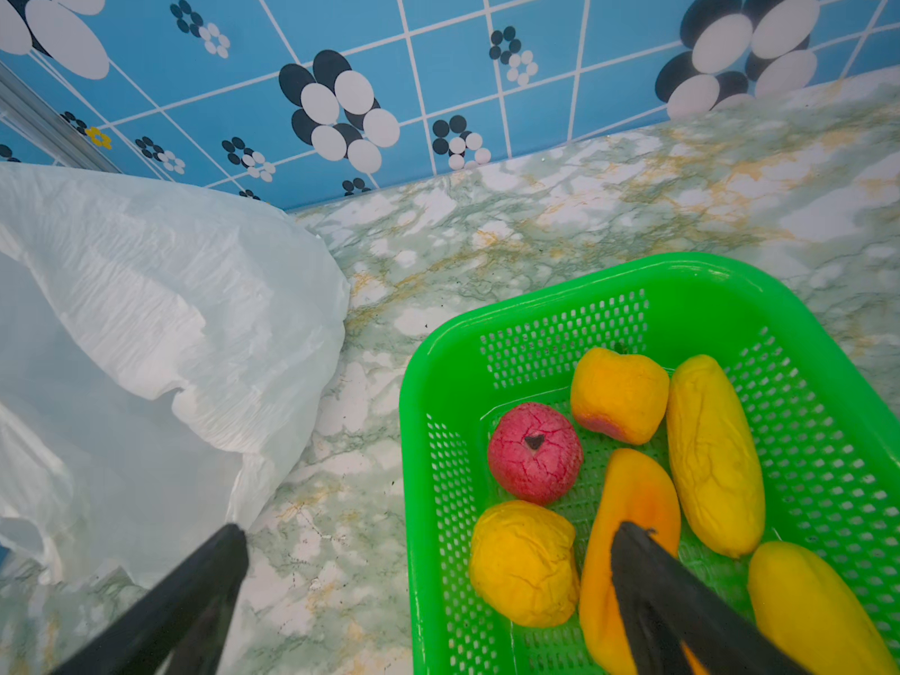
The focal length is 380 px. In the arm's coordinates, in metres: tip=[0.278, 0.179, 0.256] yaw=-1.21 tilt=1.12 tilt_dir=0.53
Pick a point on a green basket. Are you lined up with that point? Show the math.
Green basket: pixel (847, 469)
Going straight down, the gripper lands at: (518, 584)
Offset right in the picture ≈ 0.182 m
Offset up in the picture ≈ 0.043 m
Picture right, in the arm's axes = (cos(yaw), sin(yaw)) = (cos(-1.21), sin(-1.21)) = (0.353, -0.936)
Picture up, in the arm's axes = (-sin(yaw), cos(yaw)) = (0.936, 0.353)
Move = offset right * picture right + offset up * picture up = 0.182 * (0.353, -0.936) + 0.043 * (0.936, 0.353) = (0.104, -0.155) m
Target = tip + move = (0.278, 0.179) + (0.104, -0.155) = (0.382, 0.024) m
Length of the move = sqrt(0.104^2 + (-0.155)^2) = 0.187 m
Lined up (within 0.02 m)? 0.187 >= 0.02, so no
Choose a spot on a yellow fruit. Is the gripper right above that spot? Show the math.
Yellow fruit: pixel (521, 568)
Going straight down, the gripper lands at: (518, 584)
Offset right in the picture ≈ 0.003 m
Offset up in the picture ≈ 0.007 m
Picture right, in the arm's axes = (cos(yaw), sin(yaw)) = (cos(-1.21), sin(-1.21)) = (0.353, -0.936)
Picture up, in the arm's axes = (-sin(yaw), cos(yaw)) = (0.936, 0.353)
Move = offset right * picture right + offset up * picture up = 0.003 * (0.353, -0.936) + 0.007 * (0.936, 0.353) = (0.008, 0.000) m
Target = tip + move = (0.278, 0.179) + (0.008, 0.000) = (0.286, 0.179) m
Length of the move = sqrt(0.008^2 + 0.000^2) = 0.008 m
Lined up (within 0.02 m)? 0.008 < 0.02, so yes
